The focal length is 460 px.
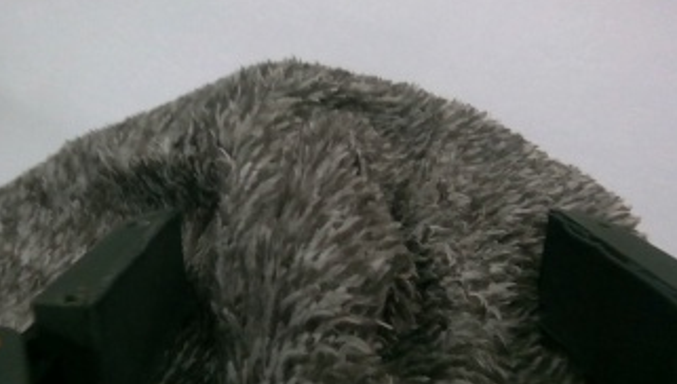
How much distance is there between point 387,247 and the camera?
8.4 cm

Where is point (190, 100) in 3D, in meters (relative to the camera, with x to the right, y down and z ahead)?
(-0.037, -0.023, 0.114)

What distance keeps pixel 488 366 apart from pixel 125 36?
226 millimetres

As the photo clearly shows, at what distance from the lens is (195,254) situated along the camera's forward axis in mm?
93

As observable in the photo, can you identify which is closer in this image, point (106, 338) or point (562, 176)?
point (106, 338)

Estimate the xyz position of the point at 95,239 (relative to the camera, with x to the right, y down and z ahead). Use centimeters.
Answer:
(-5.3, 1.0, 9.7)

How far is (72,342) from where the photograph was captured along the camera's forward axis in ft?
0.203

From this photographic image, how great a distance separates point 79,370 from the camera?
0.206 ft

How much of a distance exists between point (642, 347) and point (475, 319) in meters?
0.026

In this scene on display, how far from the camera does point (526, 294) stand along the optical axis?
9.3 centimetres

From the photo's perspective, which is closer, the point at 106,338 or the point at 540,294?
the point at 106,338

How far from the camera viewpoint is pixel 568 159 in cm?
18.5

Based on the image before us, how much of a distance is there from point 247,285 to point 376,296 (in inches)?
0.86

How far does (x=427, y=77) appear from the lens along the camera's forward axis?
21.5 cm

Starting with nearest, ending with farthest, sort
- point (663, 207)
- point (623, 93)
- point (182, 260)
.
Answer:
point (182, 260), point (663, 207), point (623, 93)

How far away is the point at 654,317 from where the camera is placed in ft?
0.225

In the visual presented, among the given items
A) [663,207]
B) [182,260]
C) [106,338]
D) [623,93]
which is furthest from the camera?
[623,93]

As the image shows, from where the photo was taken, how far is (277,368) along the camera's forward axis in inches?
2.70

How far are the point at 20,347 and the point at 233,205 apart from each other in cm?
3.8

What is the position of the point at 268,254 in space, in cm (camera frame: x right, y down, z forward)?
(-1.2, 1.1, 7.7)

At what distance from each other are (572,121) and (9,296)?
206mm

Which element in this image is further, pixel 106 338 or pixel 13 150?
pixel 13 150
